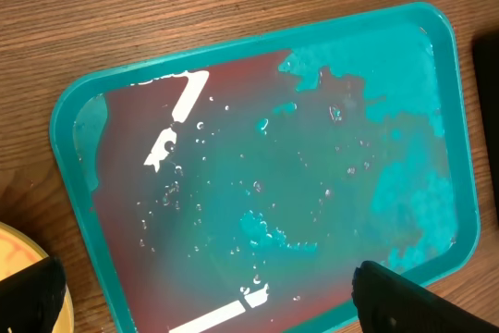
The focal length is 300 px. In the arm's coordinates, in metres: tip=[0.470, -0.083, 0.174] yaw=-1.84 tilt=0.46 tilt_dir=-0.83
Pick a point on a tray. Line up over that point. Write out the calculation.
Tray: at (71, 139)
Where the gripper would land: (157, 192)
Gap right in the image ≈ -0.070 m
Gap up in the image ≈ 0.045 m
Image right, in the arm's axes = (cos(yaw), sin(yaw)) = (cos(-1.84), sin(-1.84)) = (-0.266, -0.964)
Image up, in the arm's axes = (-sin(yaw), cos(yaw)) = (0.964, -0.266)
Move = gap right × image right + gap up × image up = -0.070 × (-0.266, -0.964) + 0.045 × (0.964, -0.266) = (0.062, 0.056) m
Goal = tip + move = (0.470, -0.083) + (0.062, 0.056) = (0.532, -0.027) m
Distance to move = √(0.062² + 0.056²) = 0.084 m
Lined up already (within 0.02 m)? 0.084 ≥ 0.02, so no
